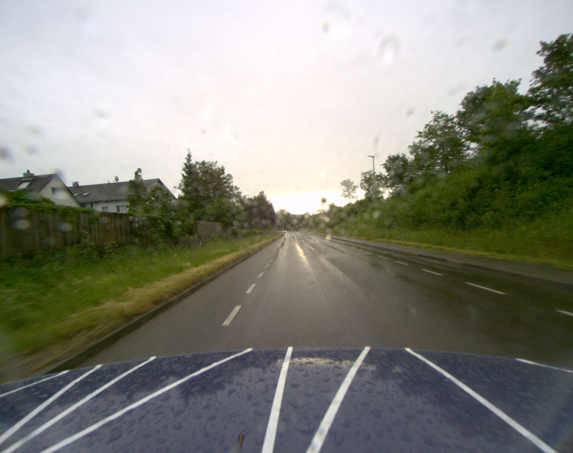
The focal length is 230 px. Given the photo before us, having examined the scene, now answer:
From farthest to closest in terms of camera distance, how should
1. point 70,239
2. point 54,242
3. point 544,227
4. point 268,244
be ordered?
point 268,244, point 544,227, point 70,239, point 54,242

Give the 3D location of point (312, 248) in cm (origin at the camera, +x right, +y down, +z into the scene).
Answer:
(219, 187, 1898)

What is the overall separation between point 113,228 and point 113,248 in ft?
3.03

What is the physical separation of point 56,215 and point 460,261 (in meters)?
14.2

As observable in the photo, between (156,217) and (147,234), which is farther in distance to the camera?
(156,217)

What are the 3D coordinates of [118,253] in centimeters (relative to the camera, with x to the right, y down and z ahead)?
(-708, 115, 976)

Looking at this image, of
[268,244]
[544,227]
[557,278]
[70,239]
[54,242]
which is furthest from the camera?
[268,244]

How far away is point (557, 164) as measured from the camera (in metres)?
11.0

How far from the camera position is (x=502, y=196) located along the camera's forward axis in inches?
469

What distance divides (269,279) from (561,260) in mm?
9704

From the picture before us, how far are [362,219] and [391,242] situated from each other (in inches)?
775

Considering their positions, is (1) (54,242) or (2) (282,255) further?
(2) (282,255)

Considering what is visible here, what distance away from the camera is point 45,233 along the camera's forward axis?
7243 mm

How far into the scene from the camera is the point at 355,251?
49.4ft

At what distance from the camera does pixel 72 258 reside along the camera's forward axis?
7249mm

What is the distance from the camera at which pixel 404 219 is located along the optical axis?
61.6 ft

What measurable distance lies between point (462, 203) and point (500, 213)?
1.71 meters

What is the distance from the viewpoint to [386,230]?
23161mm

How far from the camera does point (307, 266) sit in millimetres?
9873

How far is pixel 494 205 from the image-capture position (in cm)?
1161

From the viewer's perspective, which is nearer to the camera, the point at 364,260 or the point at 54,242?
the point at 54,242

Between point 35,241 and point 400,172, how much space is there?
36.9 m

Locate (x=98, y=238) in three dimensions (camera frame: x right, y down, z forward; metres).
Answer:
(-7.42, 0.50, 9.18)
